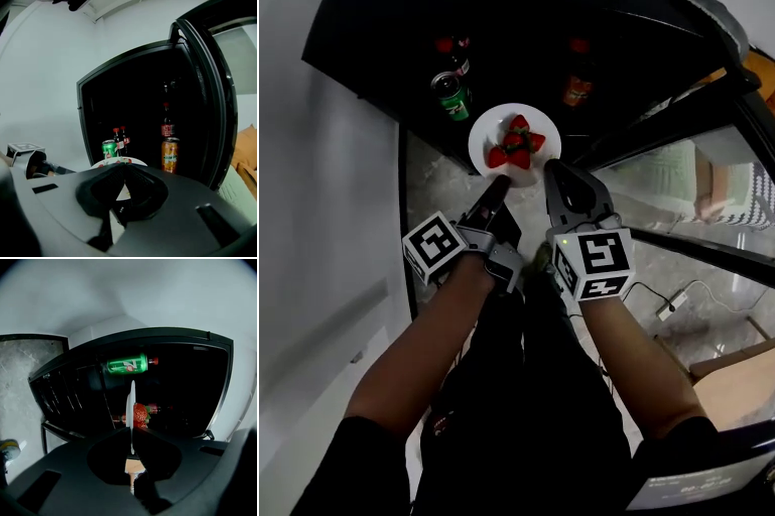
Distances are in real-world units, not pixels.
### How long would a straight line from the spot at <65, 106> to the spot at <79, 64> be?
17.0in

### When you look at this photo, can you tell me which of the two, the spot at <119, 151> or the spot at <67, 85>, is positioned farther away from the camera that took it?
The spot at <67, 85>

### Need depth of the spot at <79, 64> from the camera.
19.1in

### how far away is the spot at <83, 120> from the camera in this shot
9.5in

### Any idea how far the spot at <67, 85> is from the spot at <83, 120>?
18.3in

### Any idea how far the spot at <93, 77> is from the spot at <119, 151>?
12.1in

